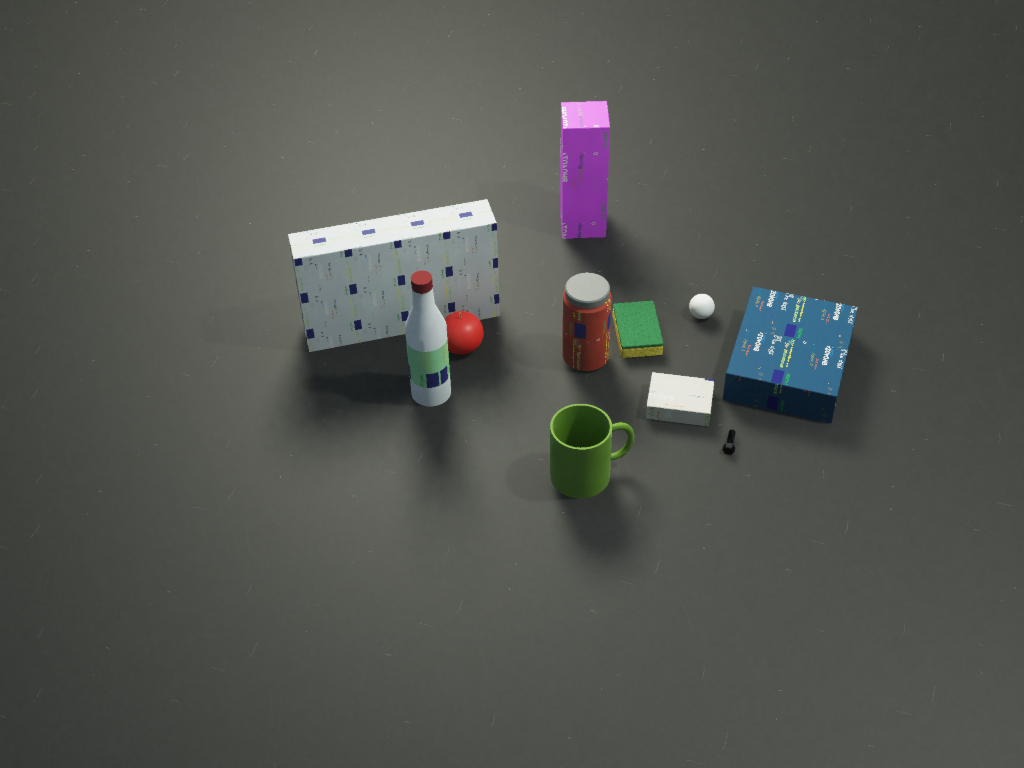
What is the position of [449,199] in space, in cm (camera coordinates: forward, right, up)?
(248.1, -10.9, 32.2)

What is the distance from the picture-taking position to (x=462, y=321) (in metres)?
2.174

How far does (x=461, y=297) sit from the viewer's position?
222.1 cm

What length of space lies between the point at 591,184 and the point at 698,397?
0.435 m

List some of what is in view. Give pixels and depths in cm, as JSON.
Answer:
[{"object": "jar", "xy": [586, 321], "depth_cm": 209.9}, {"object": "ball", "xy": [701, 306], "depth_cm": 222.9}]

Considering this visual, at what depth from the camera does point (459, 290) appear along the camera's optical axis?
7.251 ft

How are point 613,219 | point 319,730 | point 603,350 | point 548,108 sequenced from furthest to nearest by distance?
point 548,108
point 613,219
point 603,350
point 319,730

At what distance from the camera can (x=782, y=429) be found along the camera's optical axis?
2.090 m

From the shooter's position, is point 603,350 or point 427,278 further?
point 603,350

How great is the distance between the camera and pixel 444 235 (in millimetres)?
2125

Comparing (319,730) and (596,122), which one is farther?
(596,122)

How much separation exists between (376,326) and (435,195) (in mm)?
370

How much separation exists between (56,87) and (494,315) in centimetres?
108.0

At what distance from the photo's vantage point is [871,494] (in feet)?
6.565

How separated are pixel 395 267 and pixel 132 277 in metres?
0.498

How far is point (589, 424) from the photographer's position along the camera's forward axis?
2.014 meters

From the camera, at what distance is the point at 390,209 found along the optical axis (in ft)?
8.087

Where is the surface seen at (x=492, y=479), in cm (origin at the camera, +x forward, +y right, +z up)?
(203.4, -2.8, -13.6)
